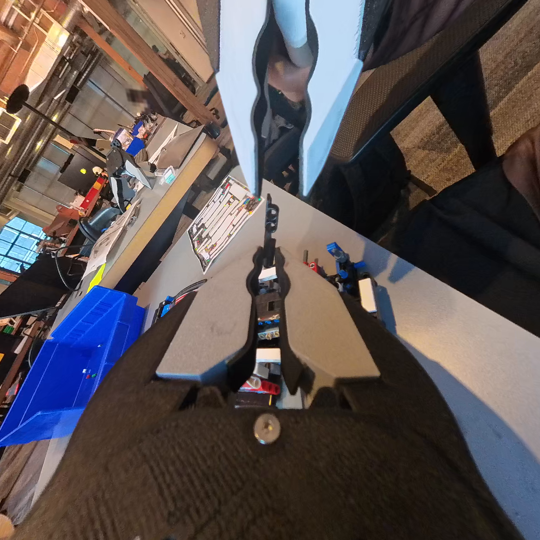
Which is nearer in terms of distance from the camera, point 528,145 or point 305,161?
point 305,161

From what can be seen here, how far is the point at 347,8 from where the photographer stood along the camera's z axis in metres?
0.100

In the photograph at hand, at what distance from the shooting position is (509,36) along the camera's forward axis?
0.981 m

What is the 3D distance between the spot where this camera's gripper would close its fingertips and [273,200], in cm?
20.9

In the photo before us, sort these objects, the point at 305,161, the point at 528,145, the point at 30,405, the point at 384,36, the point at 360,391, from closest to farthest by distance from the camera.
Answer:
the point at 360,391, the point at 305,161, the point at 384,36, the point at 528,145, the point at 30,405

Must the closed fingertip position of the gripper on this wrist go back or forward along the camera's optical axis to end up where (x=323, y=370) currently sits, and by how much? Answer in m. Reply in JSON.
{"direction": "back", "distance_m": 0.087}

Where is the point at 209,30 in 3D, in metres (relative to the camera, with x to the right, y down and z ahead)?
(-0.031, -0.122, 0.116)

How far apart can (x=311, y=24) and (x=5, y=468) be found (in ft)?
16.064

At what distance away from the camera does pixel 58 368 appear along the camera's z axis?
1.745 feet

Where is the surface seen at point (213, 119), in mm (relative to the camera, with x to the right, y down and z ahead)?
(-802, -2139, 3223)

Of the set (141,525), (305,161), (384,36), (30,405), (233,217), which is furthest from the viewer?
(30,405)

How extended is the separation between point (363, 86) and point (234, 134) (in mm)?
268

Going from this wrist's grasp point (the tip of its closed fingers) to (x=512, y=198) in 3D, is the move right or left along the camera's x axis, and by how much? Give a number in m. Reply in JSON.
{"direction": "right", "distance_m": 0.229}

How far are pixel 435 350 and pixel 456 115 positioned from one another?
0.355m

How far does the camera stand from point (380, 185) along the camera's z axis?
79.5 cm

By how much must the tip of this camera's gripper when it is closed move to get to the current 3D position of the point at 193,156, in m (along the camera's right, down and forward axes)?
(-0.158, -0.219, 0.315)

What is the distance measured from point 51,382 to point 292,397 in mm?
620

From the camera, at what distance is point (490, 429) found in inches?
4.43

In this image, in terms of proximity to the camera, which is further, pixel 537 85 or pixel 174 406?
pixel 537 85

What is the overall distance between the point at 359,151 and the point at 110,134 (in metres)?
4.551

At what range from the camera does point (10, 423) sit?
44.1 cm

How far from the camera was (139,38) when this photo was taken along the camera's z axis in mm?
2592

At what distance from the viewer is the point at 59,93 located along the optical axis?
4647 millimetres

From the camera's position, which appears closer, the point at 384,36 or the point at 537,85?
the point at 384,36

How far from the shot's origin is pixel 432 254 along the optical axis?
24.3 cm

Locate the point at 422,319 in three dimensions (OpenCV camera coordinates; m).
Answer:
(0.102, 0.033, 0.152)

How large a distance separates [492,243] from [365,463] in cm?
25.3
